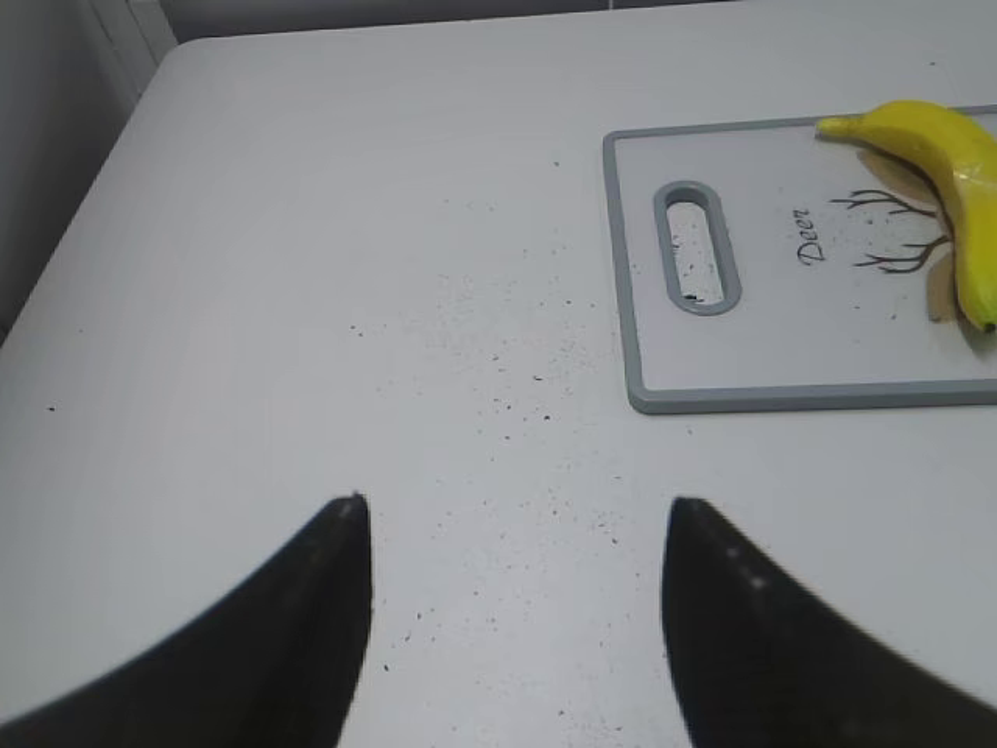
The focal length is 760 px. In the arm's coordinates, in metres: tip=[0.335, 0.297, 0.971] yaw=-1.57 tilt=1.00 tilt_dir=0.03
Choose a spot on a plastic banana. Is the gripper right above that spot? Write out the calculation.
Plastic banana: at (937, 139)
Where the gripper would land: below the image
Gap right in the image ≈ 0.237 m
Gap up in the image ≈ 0.320 m
Image right, in the arm's axes = (cos(yaw), sin(yaw)) = (cos(-1.57), sin(-1.57)) = (0.001, -1.000)
Image up, in the arm's axes = (-sin(yaw), cos(yaw)) = (1.000, 0.001)
Move = gap right * image right + gap up * image up = 0.237 * (0.001, -1.000) + 0.320 * (1.000, 0.001) = (0.320, -0.237) m
Target = tip + move = (0.335, 0.297) + (0.320, -0.237) = (0.655, 0.060) m
Length of the move = sqrt(0.320^2 + (-0.237)^2) = 0.398 m
Lined up (within 0.02 m)? 0.398 >= 0.02, so no
